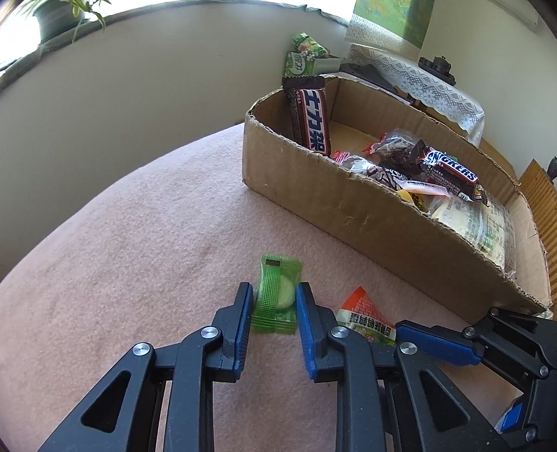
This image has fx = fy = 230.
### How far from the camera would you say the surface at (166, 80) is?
It's roughly 43 centimeters from the lens.

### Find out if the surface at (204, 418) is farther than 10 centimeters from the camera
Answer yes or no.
No.

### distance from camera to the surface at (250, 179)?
16 centimeters, roughly.

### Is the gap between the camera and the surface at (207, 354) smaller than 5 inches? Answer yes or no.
Yes.

